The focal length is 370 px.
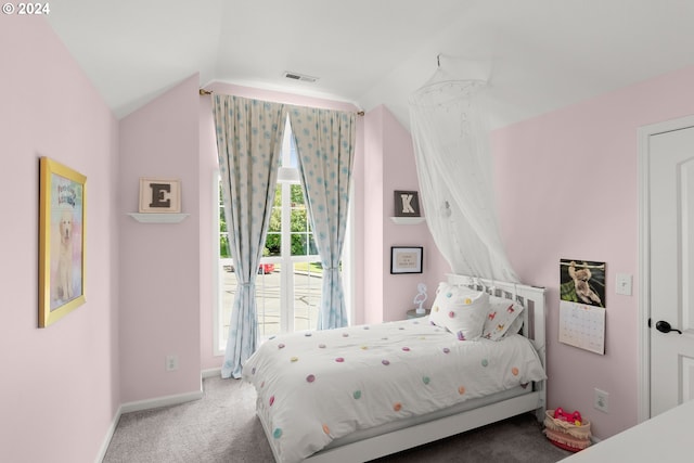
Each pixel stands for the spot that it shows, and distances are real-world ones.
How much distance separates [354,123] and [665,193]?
293 centimetres

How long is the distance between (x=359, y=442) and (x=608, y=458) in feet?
4.98

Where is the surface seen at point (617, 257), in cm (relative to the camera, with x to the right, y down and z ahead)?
(180, 17, 243)

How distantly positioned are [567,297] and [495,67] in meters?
1.79

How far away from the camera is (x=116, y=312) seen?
2.90 meters

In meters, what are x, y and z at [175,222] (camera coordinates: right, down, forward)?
(-1.46, -0.07, 3.10)

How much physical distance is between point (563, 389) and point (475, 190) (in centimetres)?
164

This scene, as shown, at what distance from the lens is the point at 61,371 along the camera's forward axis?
1.73 metres

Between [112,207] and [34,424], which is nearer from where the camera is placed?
[34,424]

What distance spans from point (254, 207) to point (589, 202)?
2876 millimetres

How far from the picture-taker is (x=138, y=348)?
3037 millimetres

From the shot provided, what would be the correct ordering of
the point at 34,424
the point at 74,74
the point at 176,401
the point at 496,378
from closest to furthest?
the point at 34,424 → the point at 74,74 → the point at 496,378 → the point at 176,401

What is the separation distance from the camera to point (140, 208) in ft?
9.75

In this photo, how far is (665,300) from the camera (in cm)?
220

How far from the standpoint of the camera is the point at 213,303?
3.77 m

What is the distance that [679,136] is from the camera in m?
2.11

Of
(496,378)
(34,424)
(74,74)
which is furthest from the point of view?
(496,378)

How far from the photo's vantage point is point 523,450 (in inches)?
96.7

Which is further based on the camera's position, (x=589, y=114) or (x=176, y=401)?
(x=176, y=401)

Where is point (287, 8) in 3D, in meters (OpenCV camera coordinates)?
(-0.39, -1.48, 2.43)

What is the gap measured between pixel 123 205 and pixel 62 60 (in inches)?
56.6

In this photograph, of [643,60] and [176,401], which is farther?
[176,401]

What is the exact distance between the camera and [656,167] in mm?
2219
